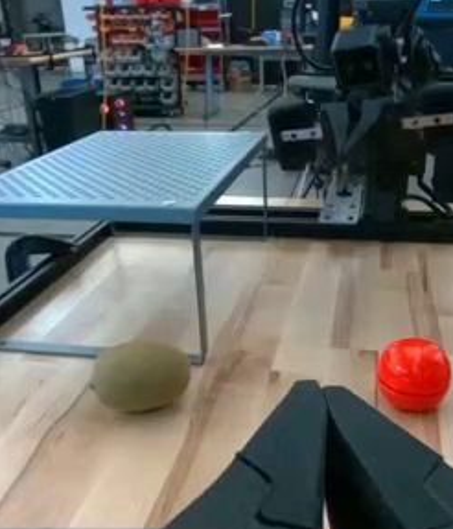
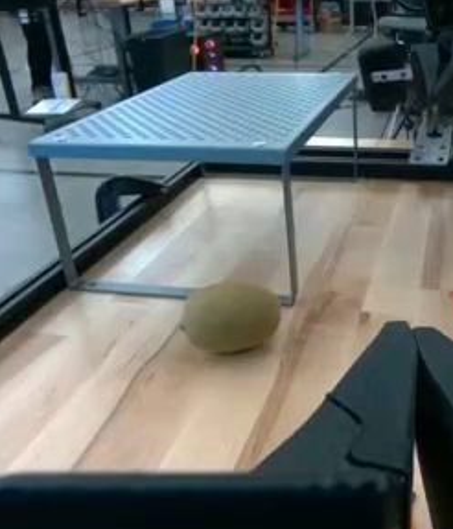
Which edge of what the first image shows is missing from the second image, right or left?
right
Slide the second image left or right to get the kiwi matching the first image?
left
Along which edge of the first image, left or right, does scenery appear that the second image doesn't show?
right
